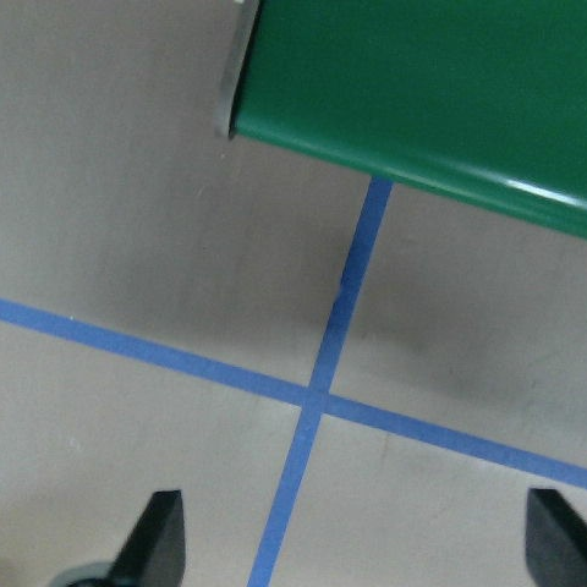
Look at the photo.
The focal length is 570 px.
Please say distance from gripper finger tip until the green belt.

Roughly 0.136 m

